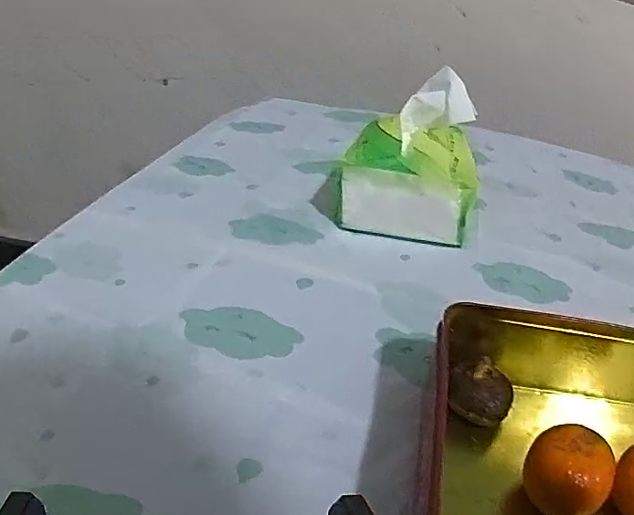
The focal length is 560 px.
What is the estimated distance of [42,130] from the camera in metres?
1.197

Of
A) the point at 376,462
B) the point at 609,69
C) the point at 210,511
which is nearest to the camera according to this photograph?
the point at 210,511

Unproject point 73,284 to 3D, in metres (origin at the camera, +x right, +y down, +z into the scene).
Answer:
(-0.161, 0.015, 0.349)

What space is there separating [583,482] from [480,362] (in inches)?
3.14

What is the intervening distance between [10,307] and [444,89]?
14.28 inches

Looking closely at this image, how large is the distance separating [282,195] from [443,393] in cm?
29.5

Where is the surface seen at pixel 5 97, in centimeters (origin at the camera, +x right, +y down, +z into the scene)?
(-72.4, -42.3, 118.2)

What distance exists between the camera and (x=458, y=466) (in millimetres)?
236

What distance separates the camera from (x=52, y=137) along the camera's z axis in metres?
1.197

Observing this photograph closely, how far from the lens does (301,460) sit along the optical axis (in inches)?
9.30

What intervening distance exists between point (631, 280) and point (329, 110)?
17.22 inches

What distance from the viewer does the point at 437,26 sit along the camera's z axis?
0.836 meters

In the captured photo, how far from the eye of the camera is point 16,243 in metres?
1.420

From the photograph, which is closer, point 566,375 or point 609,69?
point 566,375

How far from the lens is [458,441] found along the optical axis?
0.248 m

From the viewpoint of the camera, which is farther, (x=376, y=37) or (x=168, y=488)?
(x=376, y=37)

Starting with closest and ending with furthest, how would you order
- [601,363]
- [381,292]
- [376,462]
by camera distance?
[376,462], [601,363], [381,292]

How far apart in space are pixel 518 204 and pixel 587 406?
10.08 inches

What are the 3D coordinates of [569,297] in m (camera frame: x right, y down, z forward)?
(0.177, 0.020, 0.363)

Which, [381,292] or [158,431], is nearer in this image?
[158,431]

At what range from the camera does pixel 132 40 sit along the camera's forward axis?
1.014 m

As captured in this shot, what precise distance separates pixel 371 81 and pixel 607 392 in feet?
2.424

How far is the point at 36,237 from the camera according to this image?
1.390 m
